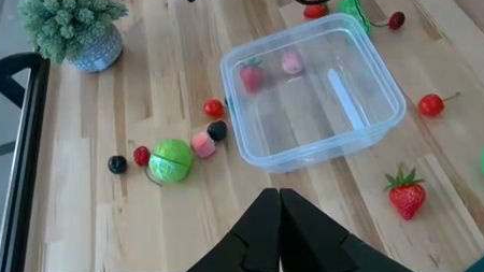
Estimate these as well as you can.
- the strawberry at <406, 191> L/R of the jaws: right
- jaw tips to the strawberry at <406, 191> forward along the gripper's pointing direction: 19.8 cm
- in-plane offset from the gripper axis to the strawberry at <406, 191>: right by 13.4 cm, down by 9.7 cm
